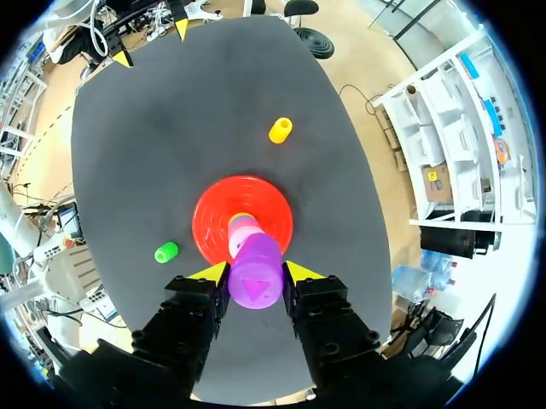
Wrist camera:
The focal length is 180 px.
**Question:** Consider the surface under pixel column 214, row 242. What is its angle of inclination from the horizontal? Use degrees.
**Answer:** 1

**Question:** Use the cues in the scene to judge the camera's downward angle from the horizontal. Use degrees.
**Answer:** 80

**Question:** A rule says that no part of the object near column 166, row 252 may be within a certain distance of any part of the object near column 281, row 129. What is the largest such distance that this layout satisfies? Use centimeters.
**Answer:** 25.2

